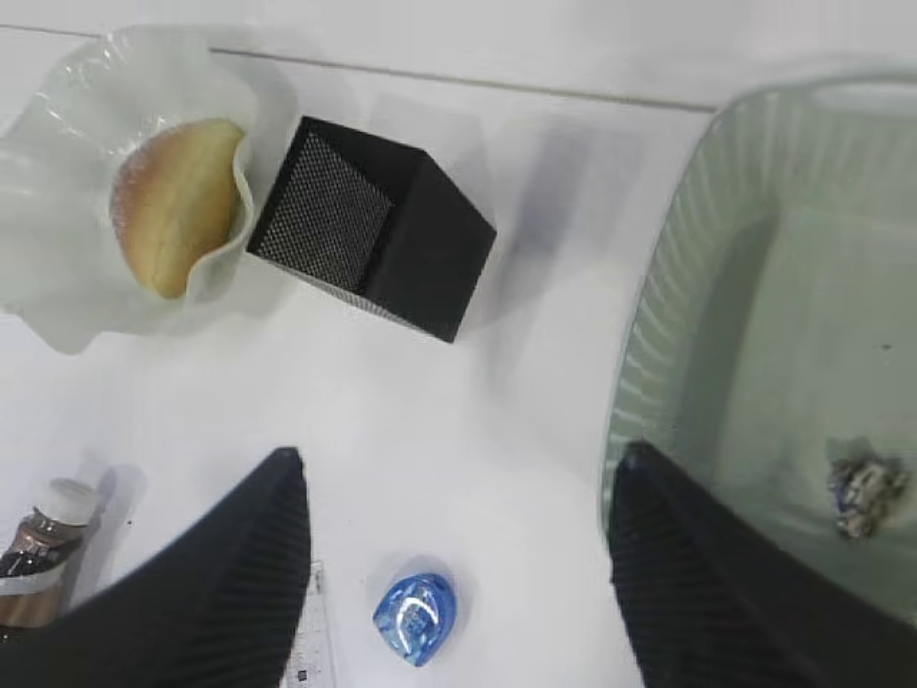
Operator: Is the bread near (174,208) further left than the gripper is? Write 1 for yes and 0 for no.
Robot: 1
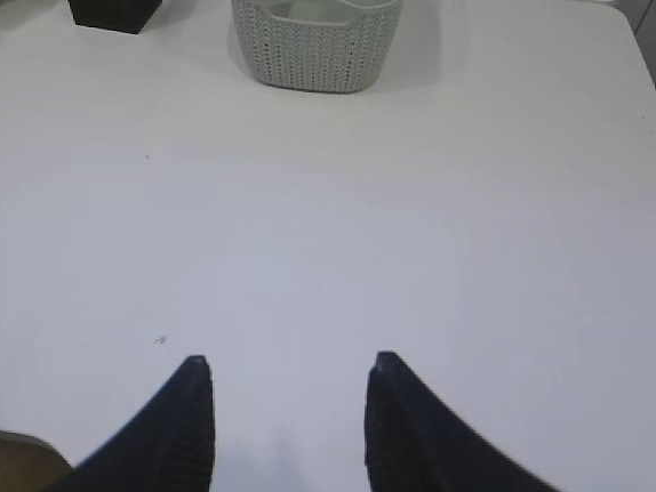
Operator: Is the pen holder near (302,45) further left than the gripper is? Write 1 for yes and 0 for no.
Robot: 0
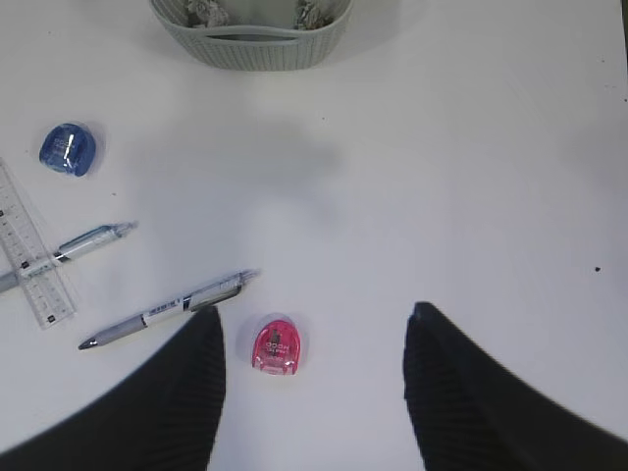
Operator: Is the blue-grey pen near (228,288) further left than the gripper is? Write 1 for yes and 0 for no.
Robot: 1
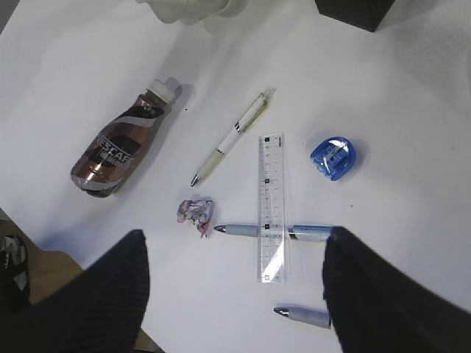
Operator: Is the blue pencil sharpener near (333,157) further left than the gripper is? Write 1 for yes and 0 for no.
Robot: 0
